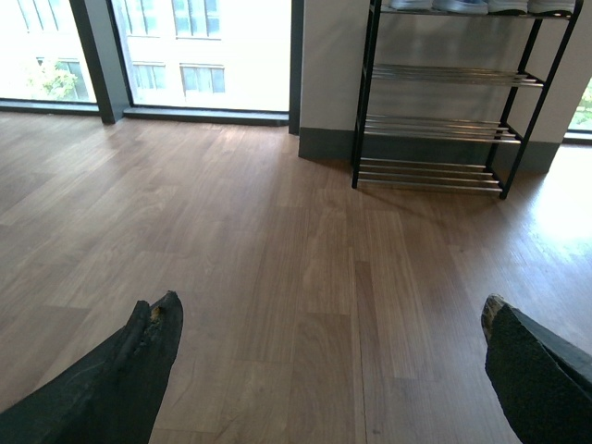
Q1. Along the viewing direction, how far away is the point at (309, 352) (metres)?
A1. 0.687 metres.

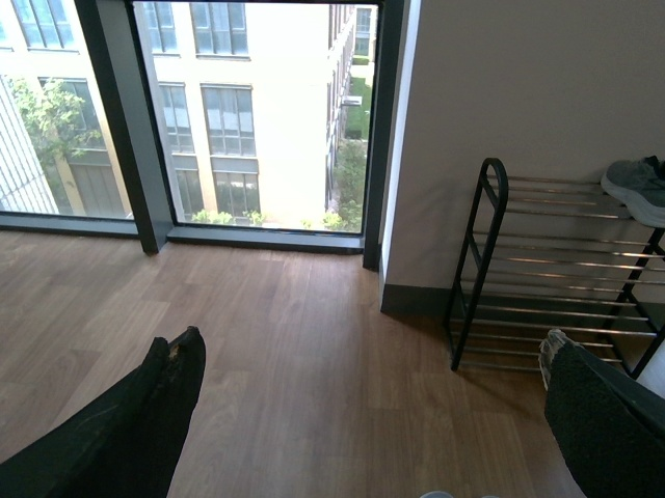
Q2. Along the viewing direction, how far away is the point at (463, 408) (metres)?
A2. 0.911 metres.

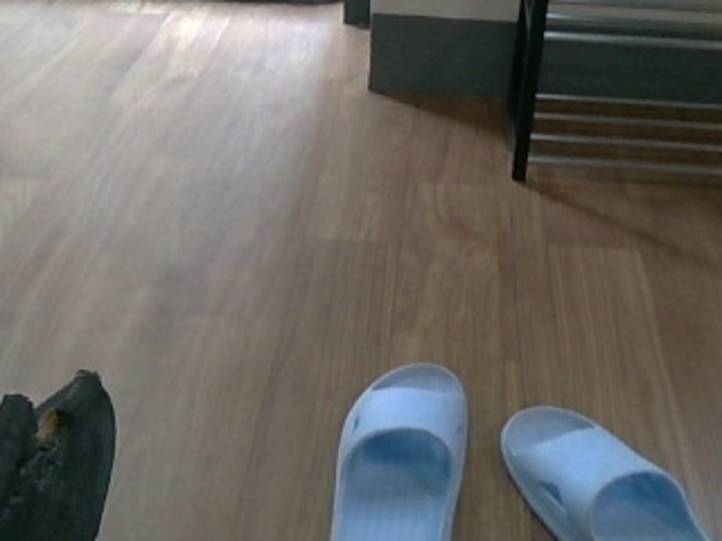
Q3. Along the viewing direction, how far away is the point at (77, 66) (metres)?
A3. 1.347 metres.

